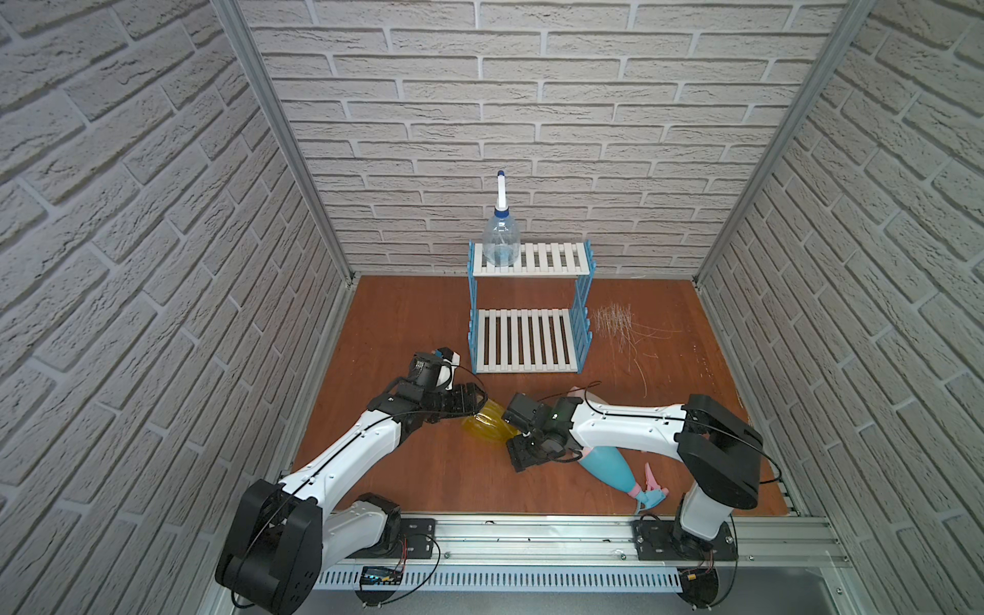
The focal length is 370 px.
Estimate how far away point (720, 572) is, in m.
0.726
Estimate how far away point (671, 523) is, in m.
0.773
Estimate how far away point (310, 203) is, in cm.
102.2
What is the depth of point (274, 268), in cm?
87.5
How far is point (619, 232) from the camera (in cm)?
114.2
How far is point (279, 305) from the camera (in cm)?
89.6
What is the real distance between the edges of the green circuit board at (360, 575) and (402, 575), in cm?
8.6
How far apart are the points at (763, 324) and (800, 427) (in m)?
0.263
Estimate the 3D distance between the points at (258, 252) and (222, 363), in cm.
25.0
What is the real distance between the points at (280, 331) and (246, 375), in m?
0.145
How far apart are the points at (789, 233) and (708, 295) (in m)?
0.388
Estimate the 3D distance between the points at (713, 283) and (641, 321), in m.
0.311
